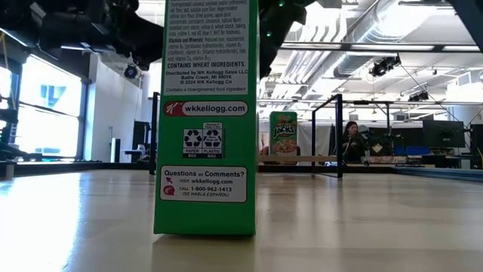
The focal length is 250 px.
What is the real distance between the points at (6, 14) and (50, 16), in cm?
5.4
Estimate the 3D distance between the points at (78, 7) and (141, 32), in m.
0.13
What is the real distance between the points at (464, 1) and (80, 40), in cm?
62.0
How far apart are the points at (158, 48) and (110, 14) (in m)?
0.10
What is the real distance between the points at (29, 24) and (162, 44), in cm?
19.7
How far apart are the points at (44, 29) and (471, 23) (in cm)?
68.8
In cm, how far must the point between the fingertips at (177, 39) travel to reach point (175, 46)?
2.2
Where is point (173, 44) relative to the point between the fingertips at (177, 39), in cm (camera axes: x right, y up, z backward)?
-1.2, -0.2, -2.0
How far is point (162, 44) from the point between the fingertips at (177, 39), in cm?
3.9
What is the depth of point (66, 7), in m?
0.41
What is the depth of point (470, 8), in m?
0.40
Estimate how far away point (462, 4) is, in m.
0.41
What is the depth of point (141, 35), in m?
0.38
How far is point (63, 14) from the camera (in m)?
0.39
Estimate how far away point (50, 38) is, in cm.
39.4
